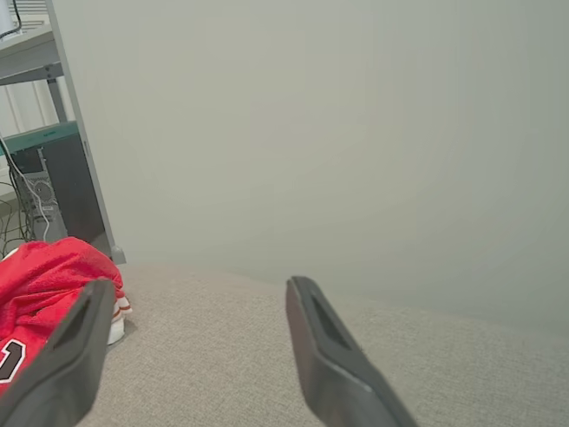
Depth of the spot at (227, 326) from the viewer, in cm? The depth is 39.1 centimeters.
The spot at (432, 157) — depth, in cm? 62.1 centimeters from the camera.
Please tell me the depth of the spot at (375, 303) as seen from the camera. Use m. Close to 0.452 meters.
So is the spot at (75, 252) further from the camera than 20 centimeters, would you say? yes
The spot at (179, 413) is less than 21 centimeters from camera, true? no
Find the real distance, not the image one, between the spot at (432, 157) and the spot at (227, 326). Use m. My estimate is 0.378 meters.
